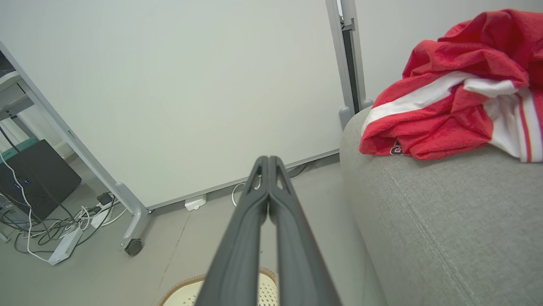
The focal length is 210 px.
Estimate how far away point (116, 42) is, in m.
0.601
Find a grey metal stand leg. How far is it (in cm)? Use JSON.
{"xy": [130, 245], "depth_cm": 81.8}
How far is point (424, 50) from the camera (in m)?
0.272
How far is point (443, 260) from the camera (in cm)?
19.0
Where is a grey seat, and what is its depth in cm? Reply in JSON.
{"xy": [447, 211], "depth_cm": 20.9}
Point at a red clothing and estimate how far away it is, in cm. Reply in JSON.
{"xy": [463, 104], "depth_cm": 21.4}
